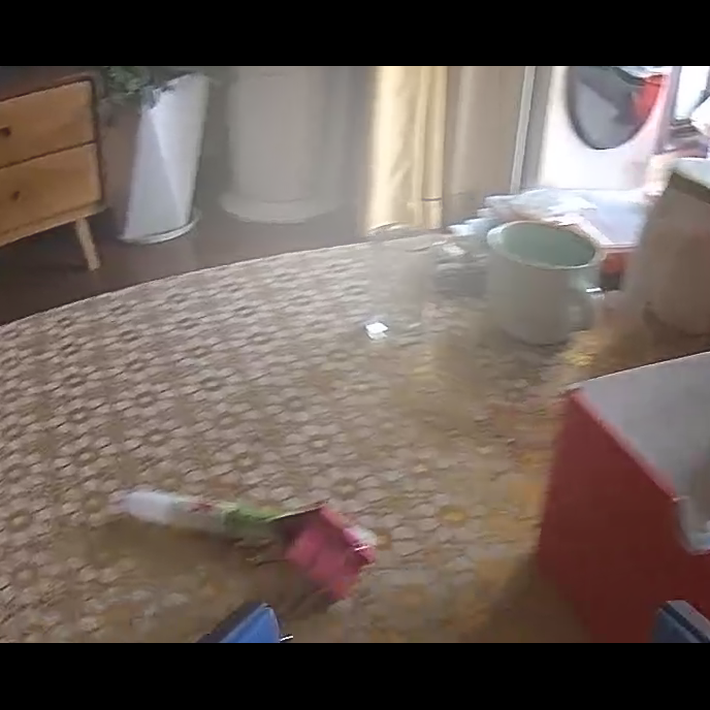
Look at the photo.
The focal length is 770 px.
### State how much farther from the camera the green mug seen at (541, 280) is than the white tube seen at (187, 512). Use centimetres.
13.4 centimeters

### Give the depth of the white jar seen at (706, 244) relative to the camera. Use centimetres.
56.3 centimeters

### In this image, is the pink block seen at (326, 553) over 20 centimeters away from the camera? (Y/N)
Y

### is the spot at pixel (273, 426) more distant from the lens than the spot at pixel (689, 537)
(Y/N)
Y

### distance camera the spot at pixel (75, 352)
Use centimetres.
58.0 centimeters

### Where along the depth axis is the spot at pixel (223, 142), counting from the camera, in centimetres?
204.3 centimeters

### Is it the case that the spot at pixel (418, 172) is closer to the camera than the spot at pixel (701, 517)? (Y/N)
N

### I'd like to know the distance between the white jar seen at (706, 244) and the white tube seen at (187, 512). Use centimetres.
43.4 centimeters

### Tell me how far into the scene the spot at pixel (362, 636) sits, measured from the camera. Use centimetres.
36.1 centimeters

